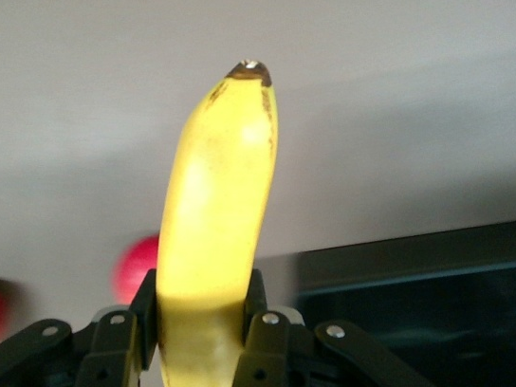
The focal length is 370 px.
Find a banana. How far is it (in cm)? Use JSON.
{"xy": [218, 189], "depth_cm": 12.4}
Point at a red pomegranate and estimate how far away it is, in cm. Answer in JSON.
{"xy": [139, 267], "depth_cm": 29.7}
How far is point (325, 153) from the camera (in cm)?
33.6
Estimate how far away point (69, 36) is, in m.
0.35
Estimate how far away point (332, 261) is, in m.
0.32
